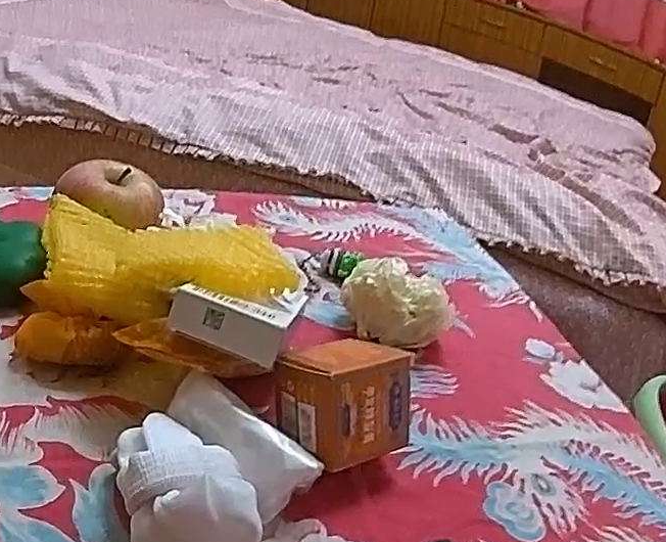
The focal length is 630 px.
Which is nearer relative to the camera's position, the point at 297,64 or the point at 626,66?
the point at 297,64

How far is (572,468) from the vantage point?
0.326 meters

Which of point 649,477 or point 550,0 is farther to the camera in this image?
point 550,0

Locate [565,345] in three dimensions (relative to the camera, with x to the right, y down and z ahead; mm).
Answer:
(178, 49, 452)

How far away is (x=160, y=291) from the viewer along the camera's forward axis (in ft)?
0.872

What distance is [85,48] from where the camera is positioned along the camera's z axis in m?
1.210

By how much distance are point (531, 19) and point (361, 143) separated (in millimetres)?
2386

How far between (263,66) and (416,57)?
2.594 feet

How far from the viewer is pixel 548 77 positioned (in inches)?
113.85

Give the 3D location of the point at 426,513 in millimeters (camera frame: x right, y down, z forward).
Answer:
(47, 108, 273)

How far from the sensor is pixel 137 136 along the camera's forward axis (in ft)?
3.249

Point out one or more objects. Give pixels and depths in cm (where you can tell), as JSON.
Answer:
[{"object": "pink cover", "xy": [279, 90]}, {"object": "orange carton", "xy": [345, 402], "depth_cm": 25.7}, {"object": "cream foam wad", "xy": [396, 300], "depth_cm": 36.2}, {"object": "apple", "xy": [110, 192], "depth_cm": 36.3}, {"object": "white box", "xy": [238, 320], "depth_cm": 25.5}, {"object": "crumpled white tissue", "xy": [192, 520], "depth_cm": 19.5}]

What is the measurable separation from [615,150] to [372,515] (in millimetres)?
1427

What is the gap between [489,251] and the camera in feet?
2.786

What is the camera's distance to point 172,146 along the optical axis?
973 mm

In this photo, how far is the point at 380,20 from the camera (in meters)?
3.133

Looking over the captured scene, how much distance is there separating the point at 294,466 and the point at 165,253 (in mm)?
110

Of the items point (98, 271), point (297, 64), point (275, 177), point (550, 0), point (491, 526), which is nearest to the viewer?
point (491, 526)
